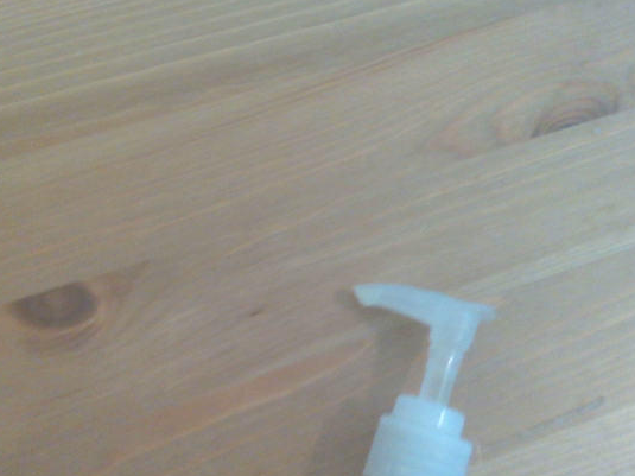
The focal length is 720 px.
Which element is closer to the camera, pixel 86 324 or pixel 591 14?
pixel 86 324

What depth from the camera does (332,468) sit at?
22.4cm

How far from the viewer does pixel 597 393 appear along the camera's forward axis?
23.8cm

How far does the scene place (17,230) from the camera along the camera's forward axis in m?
0.233

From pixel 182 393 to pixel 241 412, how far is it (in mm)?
20

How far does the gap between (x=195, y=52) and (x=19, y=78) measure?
0.199ft

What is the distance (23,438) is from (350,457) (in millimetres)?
101

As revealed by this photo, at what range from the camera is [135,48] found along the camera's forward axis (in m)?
0.253

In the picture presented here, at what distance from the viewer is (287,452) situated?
0.735ft

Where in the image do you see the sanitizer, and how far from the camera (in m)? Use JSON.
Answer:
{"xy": [430, 407], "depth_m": 0.214}

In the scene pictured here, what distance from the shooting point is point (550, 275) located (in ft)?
0.808

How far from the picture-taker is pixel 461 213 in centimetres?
24.9

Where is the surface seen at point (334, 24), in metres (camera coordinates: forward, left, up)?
(0.264, -0.006, 0.078)

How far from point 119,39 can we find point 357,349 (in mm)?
136

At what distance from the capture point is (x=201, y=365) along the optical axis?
0.748 ft

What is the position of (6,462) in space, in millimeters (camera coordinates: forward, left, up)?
(215, 94, -68)
